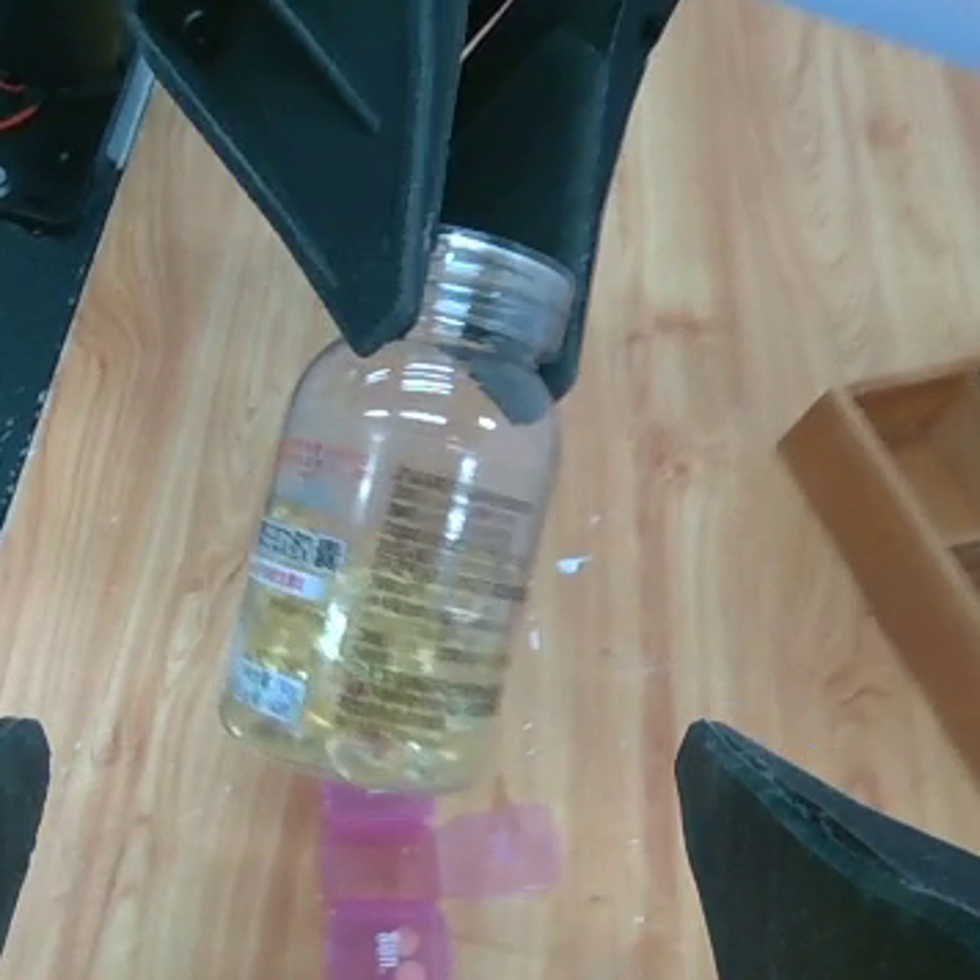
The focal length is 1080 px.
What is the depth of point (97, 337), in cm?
44.9
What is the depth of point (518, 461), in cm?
18.1
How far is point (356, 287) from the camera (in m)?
0.175
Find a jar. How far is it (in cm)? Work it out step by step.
Pixel: (386, 595)
Opposite edges: (343, 780), (467, 232)
Apparent size = sqrt((467 - 343)^2 + (780 - 232)^2) = 562 px
Physical size: about 9.4 cm
Distance = focal length * physical size / apparent size = 1080 * 9.4 / 562 = 18.1 cm
